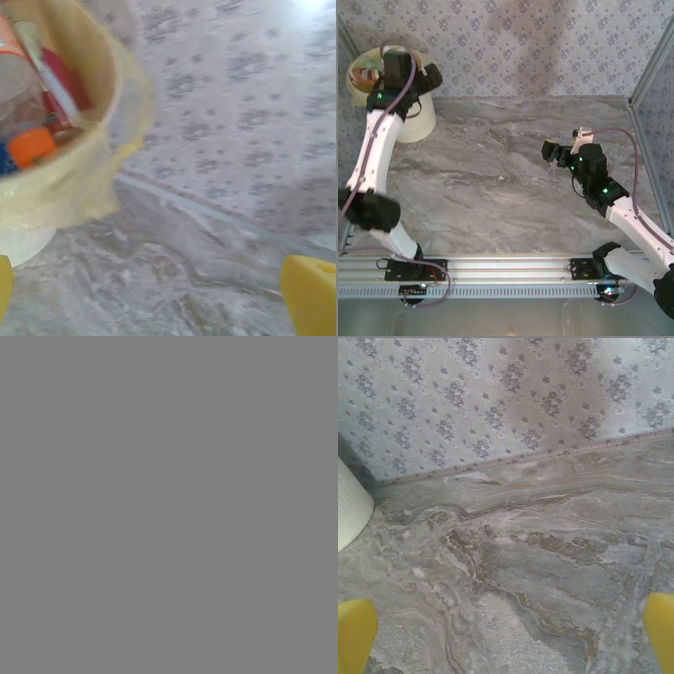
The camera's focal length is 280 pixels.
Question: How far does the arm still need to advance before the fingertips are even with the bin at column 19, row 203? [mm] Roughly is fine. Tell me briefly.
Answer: 77 mm.

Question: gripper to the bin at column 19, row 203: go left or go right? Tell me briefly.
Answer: left

